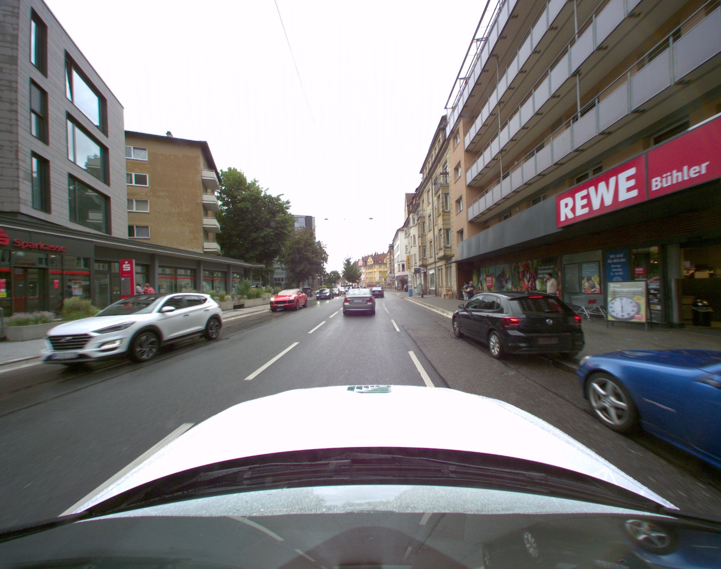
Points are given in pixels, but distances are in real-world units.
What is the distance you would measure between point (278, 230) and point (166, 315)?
35.6 metres

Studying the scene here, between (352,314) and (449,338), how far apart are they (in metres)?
6.81

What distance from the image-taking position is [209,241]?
30704 mm

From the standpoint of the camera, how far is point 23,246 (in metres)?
11.5

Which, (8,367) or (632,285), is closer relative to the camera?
(8,367)

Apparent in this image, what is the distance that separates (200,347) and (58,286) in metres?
10.9

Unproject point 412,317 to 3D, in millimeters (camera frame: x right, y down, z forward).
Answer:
(2227, 1637, 12753)

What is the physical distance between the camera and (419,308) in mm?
18364

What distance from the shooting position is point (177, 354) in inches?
282

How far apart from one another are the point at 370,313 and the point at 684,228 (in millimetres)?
11260

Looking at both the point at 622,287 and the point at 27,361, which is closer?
the point at 27,361

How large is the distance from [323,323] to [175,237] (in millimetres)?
27022

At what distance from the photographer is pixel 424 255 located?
38287 mm

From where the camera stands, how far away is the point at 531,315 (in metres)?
5.44

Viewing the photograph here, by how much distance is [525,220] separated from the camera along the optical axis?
1127 centimetres

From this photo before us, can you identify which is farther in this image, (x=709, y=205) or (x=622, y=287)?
(x=622, y=287)

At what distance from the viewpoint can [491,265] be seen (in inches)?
755

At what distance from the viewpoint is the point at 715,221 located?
645 centimetres

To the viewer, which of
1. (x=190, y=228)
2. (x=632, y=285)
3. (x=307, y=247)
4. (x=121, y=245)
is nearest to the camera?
(x=632, y=285)

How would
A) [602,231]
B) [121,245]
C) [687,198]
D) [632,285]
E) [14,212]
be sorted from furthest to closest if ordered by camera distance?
[121,245]
[14,212]
[602,231]
[632,285]
[687,198]

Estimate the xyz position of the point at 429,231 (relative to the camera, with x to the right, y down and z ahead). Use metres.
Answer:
(8.06, -6.39, 33.74)

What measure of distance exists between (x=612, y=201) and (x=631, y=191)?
547 millimetres

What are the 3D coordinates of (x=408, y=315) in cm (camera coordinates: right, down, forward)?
(217, 163, 1370)
